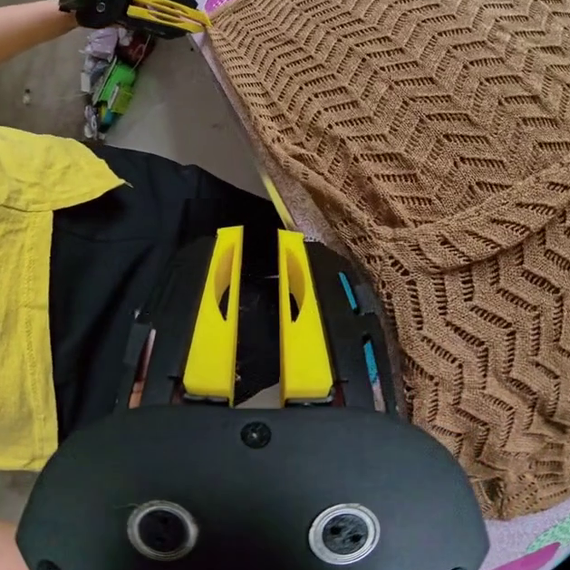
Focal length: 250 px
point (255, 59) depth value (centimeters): 18.4
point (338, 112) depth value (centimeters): 15.6
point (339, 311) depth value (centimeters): 8.5
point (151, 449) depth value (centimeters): 4.4
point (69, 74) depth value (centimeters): 115.1
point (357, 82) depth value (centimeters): 14.4
